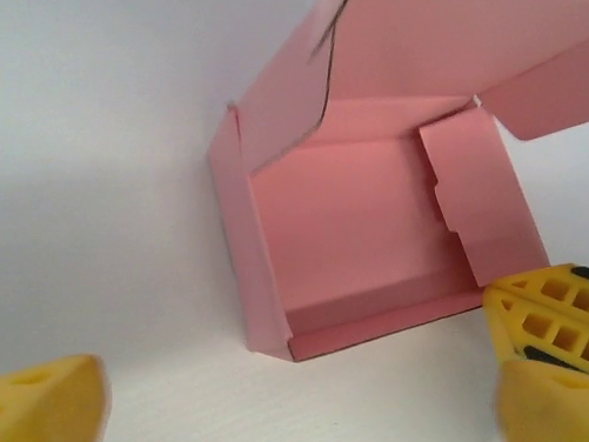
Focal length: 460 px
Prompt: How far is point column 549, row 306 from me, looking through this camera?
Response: 197 mm.

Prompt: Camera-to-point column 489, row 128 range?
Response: 255 mm.

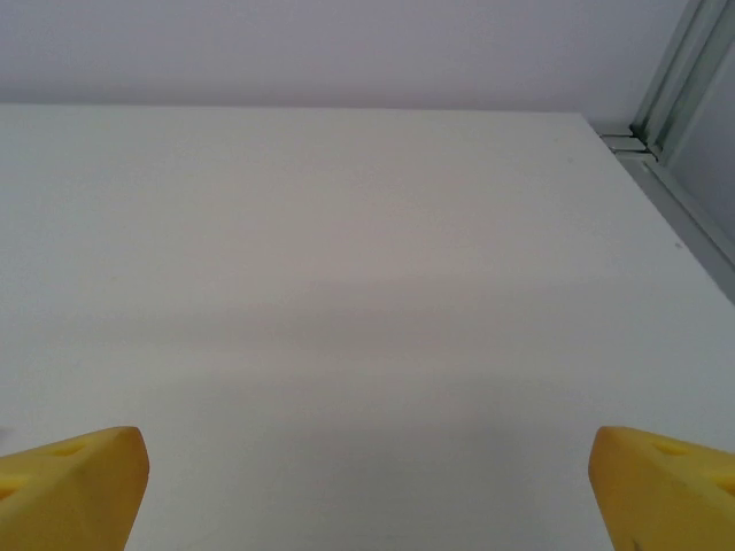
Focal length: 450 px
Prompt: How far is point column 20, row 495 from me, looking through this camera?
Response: 64 mm.

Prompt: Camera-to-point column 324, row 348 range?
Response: 230 mm.

